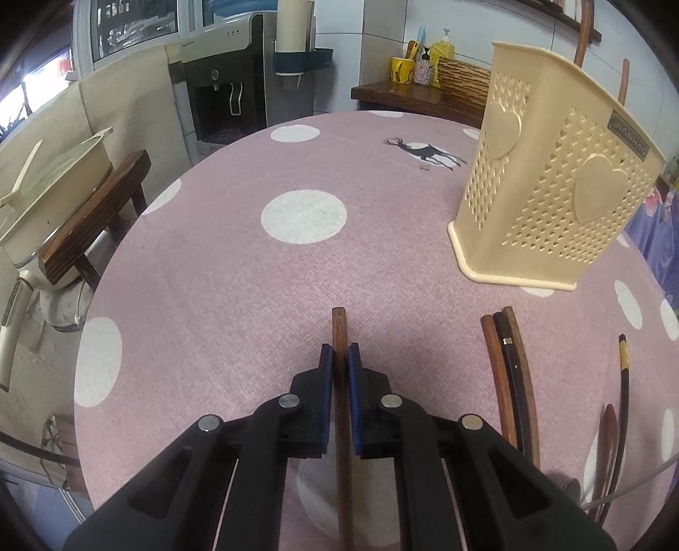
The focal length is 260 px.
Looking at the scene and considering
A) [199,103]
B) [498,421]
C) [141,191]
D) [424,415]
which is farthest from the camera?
[199,103]

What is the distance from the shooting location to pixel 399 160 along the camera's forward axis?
0.895 ft

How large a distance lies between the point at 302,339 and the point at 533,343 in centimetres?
15.1

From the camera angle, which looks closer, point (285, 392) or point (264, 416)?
point (264, 416)

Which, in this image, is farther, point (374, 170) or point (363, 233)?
point (374, 170)

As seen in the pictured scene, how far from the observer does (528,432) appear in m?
0.098

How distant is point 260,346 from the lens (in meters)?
0.135

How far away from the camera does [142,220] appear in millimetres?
201

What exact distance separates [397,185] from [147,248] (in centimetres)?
23.8

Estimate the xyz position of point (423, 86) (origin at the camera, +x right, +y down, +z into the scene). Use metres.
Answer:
(0.303, -0.721, 0.705)

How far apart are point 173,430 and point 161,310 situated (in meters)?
0.080

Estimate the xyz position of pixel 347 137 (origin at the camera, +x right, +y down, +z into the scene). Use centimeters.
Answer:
(1.0, -19.6, 30.7)

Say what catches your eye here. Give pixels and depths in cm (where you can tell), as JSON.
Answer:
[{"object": "gold band", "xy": [624, 357]}, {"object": "tabletop", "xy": [221, 271], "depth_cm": 16.5}, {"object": "lone brown chopstick", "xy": [340, 326], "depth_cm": 13.8}, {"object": "wooden stool", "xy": [98, 207]}]

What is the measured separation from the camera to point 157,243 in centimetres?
18.1

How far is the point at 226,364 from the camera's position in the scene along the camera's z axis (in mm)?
127

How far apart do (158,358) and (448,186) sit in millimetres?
293

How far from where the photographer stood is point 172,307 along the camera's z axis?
14.5cm

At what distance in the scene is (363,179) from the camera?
0.239 metres
